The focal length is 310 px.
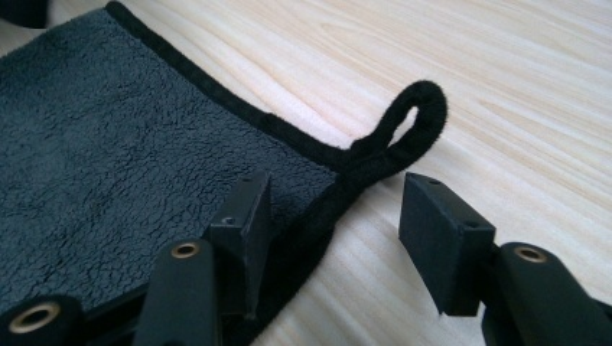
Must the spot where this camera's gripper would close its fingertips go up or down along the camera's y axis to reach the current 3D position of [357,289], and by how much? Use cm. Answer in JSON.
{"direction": "down", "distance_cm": 3.2}

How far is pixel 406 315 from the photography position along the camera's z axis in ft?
0.323

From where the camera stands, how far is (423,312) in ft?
0.324

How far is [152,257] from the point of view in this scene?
0.297 feet

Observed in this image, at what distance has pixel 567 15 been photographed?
180 millimetres

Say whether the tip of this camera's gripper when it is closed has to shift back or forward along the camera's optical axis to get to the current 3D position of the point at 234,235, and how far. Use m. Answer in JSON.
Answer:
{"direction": "back", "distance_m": 0.046}

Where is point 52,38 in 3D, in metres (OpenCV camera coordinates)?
(-0.130, -0.069, 0.161)

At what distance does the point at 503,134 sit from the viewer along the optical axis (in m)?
0.135

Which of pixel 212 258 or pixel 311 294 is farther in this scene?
pixel 311 294

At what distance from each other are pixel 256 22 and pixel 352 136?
10.5 cm

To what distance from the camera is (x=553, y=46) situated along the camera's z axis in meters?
0.165

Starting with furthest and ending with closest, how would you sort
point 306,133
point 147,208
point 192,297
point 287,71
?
point 287,71
point 306,133
point 147,208
point 192,297

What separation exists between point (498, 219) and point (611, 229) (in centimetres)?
3.7

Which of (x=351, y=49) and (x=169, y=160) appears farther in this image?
(x=351, y=49)

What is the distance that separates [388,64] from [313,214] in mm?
104

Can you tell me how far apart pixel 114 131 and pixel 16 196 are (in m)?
0.040

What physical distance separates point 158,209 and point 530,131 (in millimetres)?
152

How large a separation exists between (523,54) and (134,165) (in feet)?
0.632

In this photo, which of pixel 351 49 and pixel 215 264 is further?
pixel 351 49

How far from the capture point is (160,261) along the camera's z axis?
0.202 feet

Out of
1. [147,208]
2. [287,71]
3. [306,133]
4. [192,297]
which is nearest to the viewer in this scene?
[192,297]

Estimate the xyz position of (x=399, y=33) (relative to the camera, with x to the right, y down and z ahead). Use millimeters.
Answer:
(53, -79, 178)

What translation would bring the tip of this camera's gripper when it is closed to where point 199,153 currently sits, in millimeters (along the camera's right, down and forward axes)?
(-52, -14, 15)

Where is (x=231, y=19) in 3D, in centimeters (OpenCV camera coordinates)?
(-4.6, -9.5, 19.3)

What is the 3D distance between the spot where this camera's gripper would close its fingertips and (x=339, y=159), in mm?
12

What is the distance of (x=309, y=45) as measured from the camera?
17.5 centimetres

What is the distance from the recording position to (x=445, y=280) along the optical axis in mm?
70
